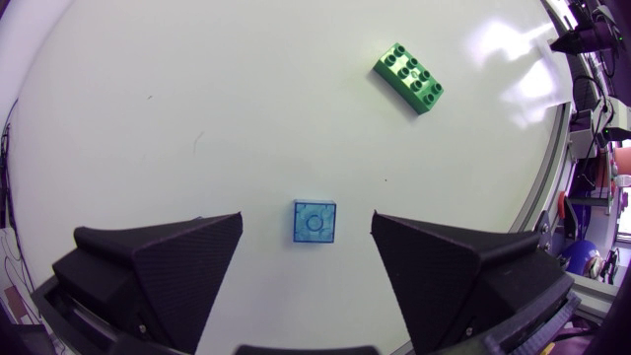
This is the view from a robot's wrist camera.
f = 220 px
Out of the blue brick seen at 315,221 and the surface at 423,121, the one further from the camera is the surface at 423,121.
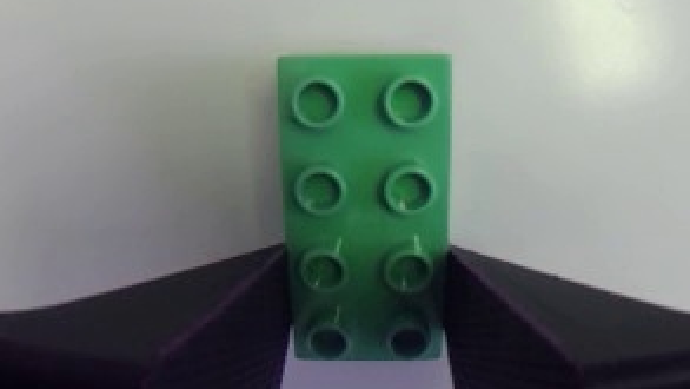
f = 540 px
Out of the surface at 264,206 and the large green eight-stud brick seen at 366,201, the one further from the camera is the surface at 264,206.
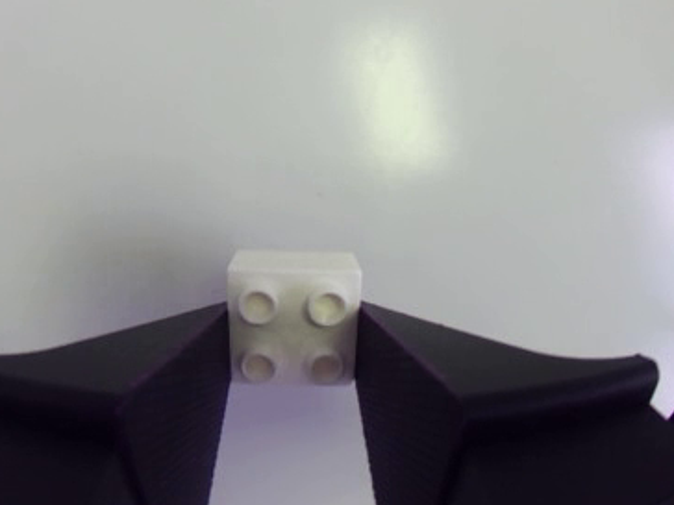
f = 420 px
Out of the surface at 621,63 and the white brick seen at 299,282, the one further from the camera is the surface at 621,63.
